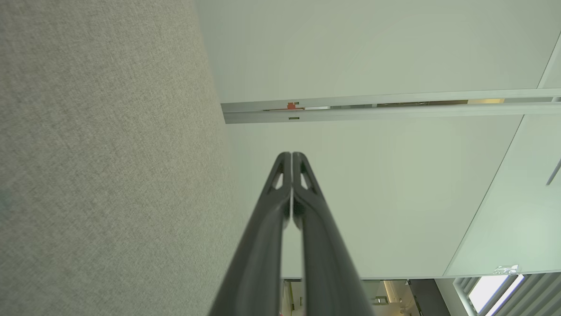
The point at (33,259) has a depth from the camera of 0.125 meters.
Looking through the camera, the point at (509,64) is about 0.579 meters away.
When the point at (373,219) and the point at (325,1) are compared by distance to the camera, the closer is the point at (325,1).
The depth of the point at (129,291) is 0.192 meters.
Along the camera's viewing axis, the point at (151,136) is 0.218 meters out.
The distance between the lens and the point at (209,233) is 0.339 meters.
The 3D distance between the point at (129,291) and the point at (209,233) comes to 0.149 meters.
